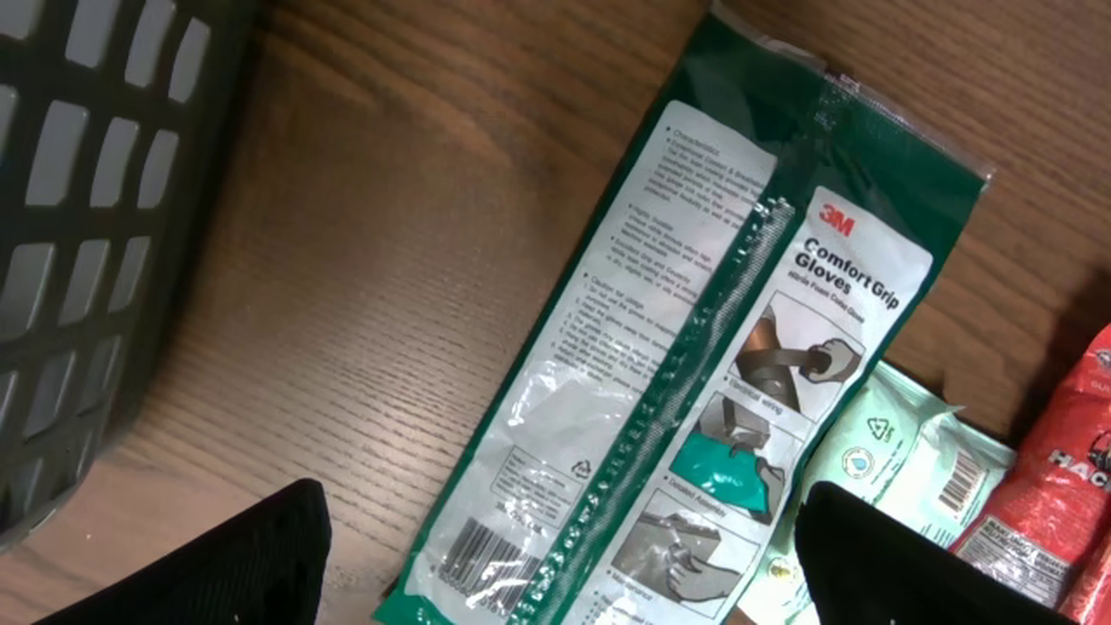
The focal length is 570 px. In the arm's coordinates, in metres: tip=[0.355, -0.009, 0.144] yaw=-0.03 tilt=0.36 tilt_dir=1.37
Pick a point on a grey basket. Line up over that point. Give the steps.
Grey basket: at (87, 224)
Spot straight below the gripper: (534, 359)
Gap right in the image ~ -0.135 m
Gap up in the image ~ 0.051 m
Image right, in the arm's axes = (cos(yaw), sin(yaw)) = (cos(-0.03), sin(-0.03)) = (1.000, -0.030)
Image up, in the arm's axes = (-sin(yaw), cos(yaw)) = (0.030, 1.000)
Move = gap right * image right + gap up * image up = -0.135 * (1.000, -0.030) + 0.051 * (0.030, 1.000) = (-0.133, 0.055) m
New position = tip + move = (0.355, -0.009) + (-0.133, 0.055) = (0.222, 0.046) m
Distance to move = sqrt((-0.133)**2 + 0.055**2) = 0.144 m
Lined up before the move (within 0.02 m)? 0.144 >= 0.02, so no
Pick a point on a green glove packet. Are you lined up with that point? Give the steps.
Green glove packet: at (695, 382)
Spot straight below the gripper: (534, 359)
Gap right in the image ~ 0.065 m
Gap up in the image ~ -0.007 m
Image right, in the arm's axes = (cos(yaw), sin(yaw)) = (cos(-0.03), sin(-0.03)) = (1.000, -0.030)
Image up, in the arm's axes = (-sin(yaw), cos(yaw)) = (0.030, 1.000)
Move = gap right * image right + gap up * image up = 0.065 * (1.000, -0.030) + (-0.007) * (0.030, 1.000) = (0.065, -0.009) m
New position = tip + move = (0.355, -0.009) + (0.065, -0.009) = (0.420, -0.018) m
Distance to move = sqrt(0.065**2 + (-0.009)**2) = 0.066 m
Lined up (within 0.02 m)? 0.066 >= 0.02, so no
